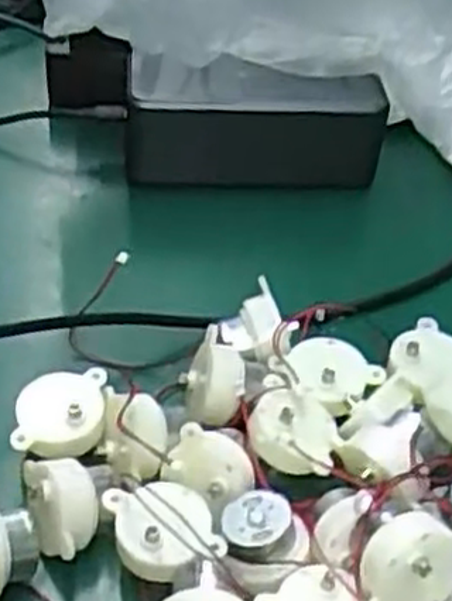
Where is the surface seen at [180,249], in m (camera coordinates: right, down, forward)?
(-0.024, -0.027, 0.501)

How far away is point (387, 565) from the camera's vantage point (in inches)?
11.46

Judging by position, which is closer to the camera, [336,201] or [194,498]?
[194,498]

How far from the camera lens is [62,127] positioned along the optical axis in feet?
1.70

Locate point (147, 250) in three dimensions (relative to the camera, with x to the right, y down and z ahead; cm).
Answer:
(-4.1, -2.6, 50.2)

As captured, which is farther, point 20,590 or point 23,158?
point 23,158

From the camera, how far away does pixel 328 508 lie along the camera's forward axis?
0.33 m

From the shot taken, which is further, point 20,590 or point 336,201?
point 336,201

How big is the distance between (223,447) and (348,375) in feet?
0.21

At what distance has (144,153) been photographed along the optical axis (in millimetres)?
500

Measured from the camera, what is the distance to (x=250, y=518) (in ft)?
1.06

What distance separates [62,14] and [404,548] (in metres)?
0.27

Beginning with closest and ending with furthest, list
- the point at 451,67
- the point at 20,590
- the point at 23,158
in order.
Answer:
1. the point at 20,590
2. the point at 451,67
3. the point at 23,158

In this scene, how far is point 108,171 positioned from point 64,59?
0.07 metres

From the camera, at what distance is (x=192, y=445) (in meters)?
0.34

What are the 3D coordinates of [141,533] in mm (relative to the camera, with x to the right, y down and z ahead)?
(-27, 77, 317)

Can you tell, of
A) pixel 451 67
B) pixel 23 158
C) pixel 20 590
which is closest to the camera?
pixel 20 590

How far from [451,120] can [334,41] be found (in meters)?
0.07

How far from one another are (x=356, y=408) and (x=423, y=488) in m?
0.05

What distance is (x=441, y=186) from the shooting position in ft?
1.68

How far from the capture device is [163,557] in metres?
0.31

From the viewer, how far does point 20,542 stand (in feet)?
1.04
